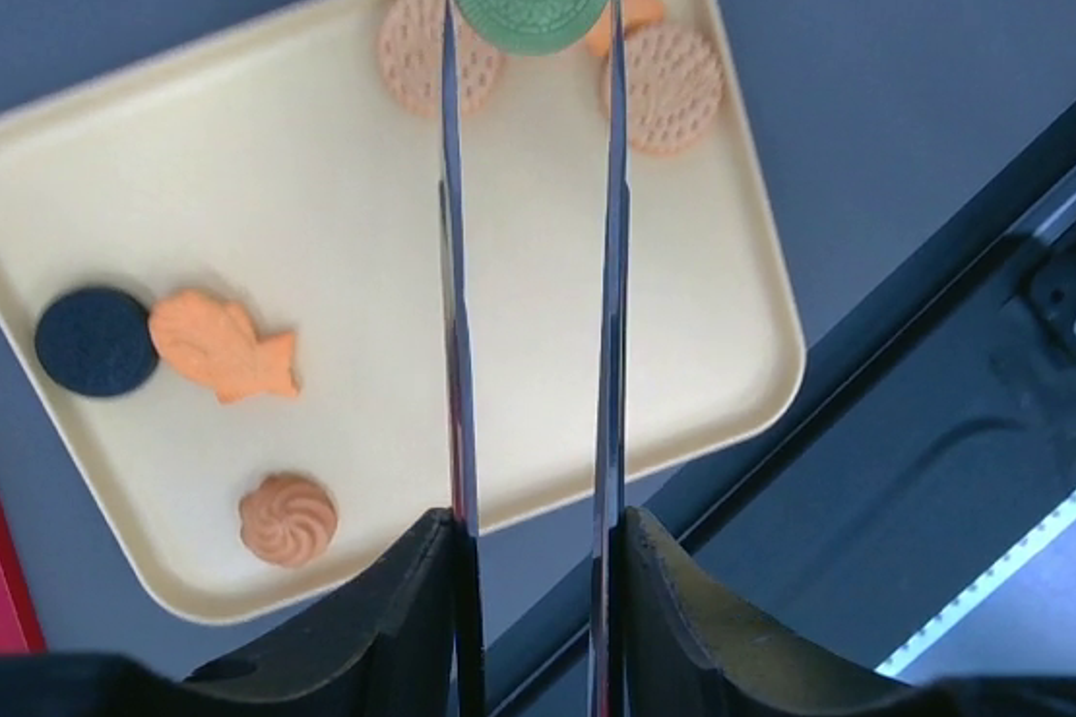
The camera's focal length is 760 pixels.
Distance of the yellow tray near (485,312) from the lens, in inches? Roughly is fine.
13 inches
Before the grasp: does the orange fish cookie near (223,345) fit within a 0.7 inches grip aperture?
nope
Give me the range from the camera to the orange fish cookie near (223,345). Measure in inches. Roughly is fine.
12 inches
What distance separates the swirl cookie near (287,518) from the camera, in inches? Roughly is fine.
13 inches
Not the pixel distance, the real one: how far is the black cookie near (97,338) from the yellow tray near (485,312), in inches? Roughly is fine.
6 inches
How far do you reckon the orange fish cookie near (223,345) is from the swirl cookie near (287,518), in inches? Roughly is fine.
3 inches
